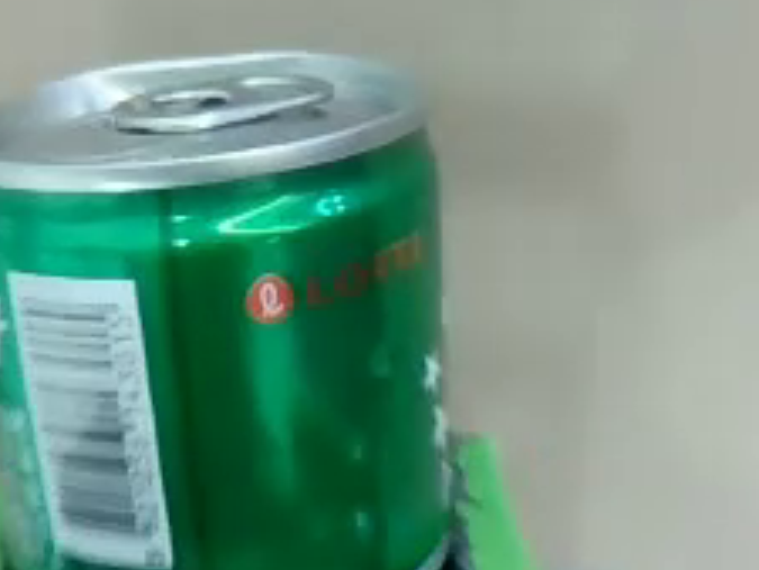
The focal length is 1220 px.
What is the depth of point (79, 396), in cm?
12.3
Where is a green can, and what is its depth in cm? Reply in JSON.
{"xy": [197, 244], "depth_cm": 11.7}
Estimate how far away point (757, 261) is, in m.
0.17
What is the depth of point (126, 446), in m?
0.12
